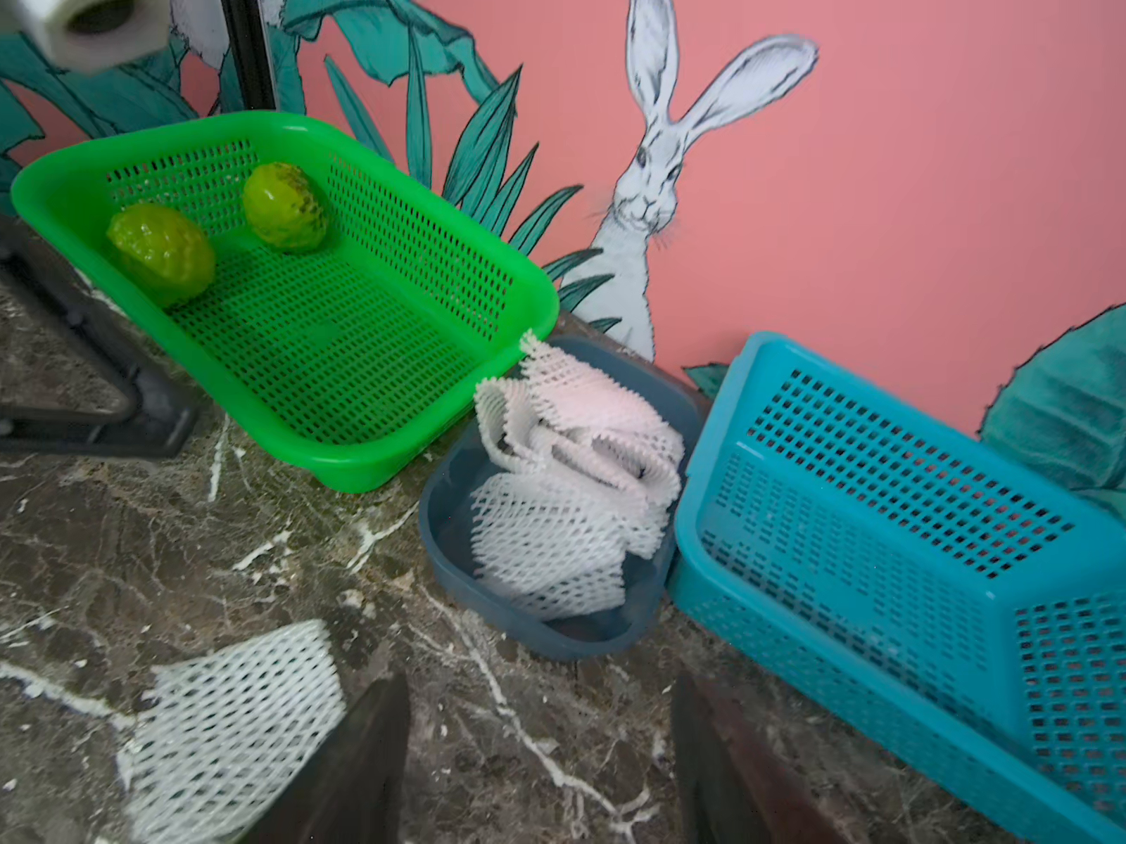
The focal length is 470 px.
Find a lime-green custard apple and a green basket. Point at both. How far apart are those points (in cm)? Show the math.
Lime-green custard apple: at (289, 221), depth ≈ 45.4 cm
Green basket: at (340, 344), depth ≈ 43.8 cm
Gap in the image plane ≈ 12.6 cm
Depth gap = 45.4 - 43.8 = 1.6 cm
Straight-line distance = √(gap in the image plane² + depth gap²) = √(12.6² + 1.6²) = 12.7 cm
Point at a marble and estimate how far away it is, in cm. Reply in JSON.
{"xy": [55, 575], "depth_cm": 29.0}
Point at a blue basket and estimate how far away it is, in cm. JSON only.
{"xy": [951, 599], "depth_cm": 43.6}
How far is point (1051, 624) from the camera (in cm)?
39.7
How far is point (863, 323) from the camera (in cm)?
43.7
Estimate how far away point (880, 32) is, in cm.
33.2
